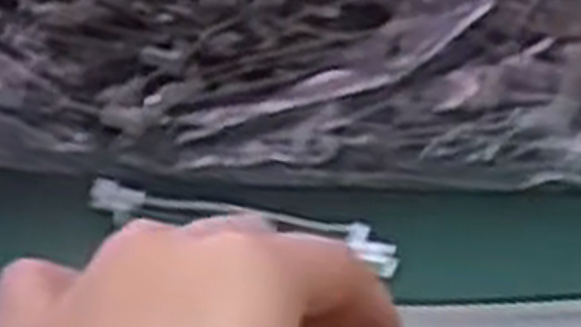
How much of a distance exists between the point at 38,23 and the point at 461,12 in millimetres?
183

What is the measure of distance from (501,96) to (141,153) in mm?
136

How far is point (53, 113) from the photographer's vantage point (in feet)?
1.708

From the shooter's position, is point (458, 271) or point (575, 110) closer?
point (458, 271)

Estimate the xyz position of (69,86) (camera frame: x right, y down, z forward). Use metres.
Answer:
(-0.089, -0.031, 0.540)

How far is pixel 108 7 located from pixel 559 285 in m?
0.228

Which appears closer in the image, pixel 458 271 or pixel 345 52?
pixel 458 271

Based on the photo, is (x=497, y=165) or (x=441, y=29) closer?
(x=497, y=165)

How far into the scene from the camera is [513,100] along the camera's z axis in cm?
51.1

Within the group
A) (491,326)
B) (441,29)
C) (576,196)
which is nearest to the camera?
(491,326)

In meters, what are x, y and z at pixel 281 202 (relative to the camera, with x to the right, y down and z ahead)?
(-0.003, 0.014, 0.481)

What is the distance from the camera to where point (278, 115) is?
0.521 meters

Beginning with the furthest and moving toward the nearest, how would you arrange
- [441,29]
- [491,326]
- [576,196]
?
[441,29] → [576,196] → [491,326]

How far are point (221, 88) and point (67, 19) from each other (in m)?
0.090

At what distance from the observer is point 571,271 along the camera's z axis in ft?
1.513

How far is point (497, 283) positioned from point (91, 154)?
156 millimetres

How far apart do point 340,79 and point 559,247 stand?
112mm

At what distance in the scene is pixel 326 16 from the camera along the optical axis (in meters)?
0.585

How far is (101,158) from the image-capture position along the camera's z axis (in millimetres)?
508

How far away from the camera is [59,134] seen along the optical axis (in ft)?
1.680

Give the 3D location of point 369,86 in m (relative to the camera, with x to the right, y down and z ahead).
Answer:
(0.030, -0.030, 0.524)

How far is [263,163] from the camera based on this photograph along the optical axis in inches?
19.80

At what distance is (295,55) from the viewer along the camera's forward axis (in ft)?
1.799
